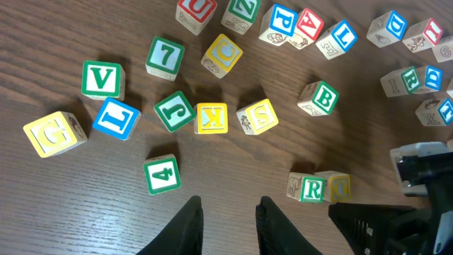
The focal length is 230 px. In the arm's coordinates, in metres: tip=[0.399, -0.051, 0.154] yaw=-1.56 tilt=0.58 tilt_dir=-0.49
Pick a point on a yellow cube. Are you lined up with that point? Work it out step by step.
Yellow cube: at (257, 116)
Spot straight below the gripper: (181, 165)
Gap right in the picture ≈ 0.074 m
Gap up in the picture ≈ 0.052 m
Picture right, in the arm's axes = (cos(yaw), sin(yaw)) = (cos(-1.56), sin(-1.56)) = (0.011, -1.000)
Picture up, in the arm's axes = (-sin(yaw), cos(yaw)) = (1.000, 0.011)
Move = gap right * picture right + gap up * picture up = 0.074 * (0.011, -1.000) + 0.052 * (1.000, 0.011) = (0.053, -0.073) m
Goal = tip + move = (0.399, -0.051) + (0.053, -0.073) = (0.452, -0.124) m
Length of the move = sqrt(0.053^2 + (-0.073)^2) = 0.090 m
Lined up (within 0.02 m)? 0.090 >= 0.02, so no
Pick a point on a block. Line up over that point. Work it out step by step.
Block: at (55, 134)
Spot straight below the gripper: (181, 165)
Gap right in the picture ≈ -0.108 m
Gap up in the picture ≈ 0.031 m
Picture right, in the arm's axes = (cos(yaw), sin(yaw)) = (cos(-1.56), sin(-1.56)) = (0.011, -1.000)
Picture up, in the arm's axes = (-sin(yaw), cos(yaw)) = (1.000, 0.011)
Move = gap right * picture right + gap up * picture up = -0.108 * (0.011, -1.000) + 0.031 * (1.000, 0.011) = (0.030, 0.108) m
Goal = tip + move = (0.399, -0.051) + (0.030, 0.108) = (0.429, 0.057) m
Length of the move = sqrt(0.030^2 + 0.108^2) = 0.112 m
Lined up to begin with (within 0.02 m)? 0.112 >= 0.02, so no
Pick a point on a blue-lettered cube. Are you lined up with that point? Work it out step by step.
Blue-lettered cube: at (389, 25)
Spot straight below the gripper: (181, 165)
Gap right in the picture ≈ 0.258 m
Gap up in the picture ≈ 0.177 m
Picture right, in the arm's axes = (cos(yaw), sin(yaw)) = (cos(-1.56), sin(-1.56)) = (0.011, -1.000)
Picture up, in the arm's axes = (-sin(yaw), cos(yaw)) = (1.000, 0.011)
Move = gap right * picture right + gap up * picture up = 0.258 * (0.011, -1.000) + 0.177 * (1.000, 0.011) = (0.180, -0.256) m
Goal = tip + move = (0.399, -0.051) + (0.180, -0.256) = (0.579, -0.307) m
Length of the move = sqrt(0.180^2 + (-0.256)^2) = 0.313 m
Lined up (within 0.02 m)? 0.313 >= 0.02, so no
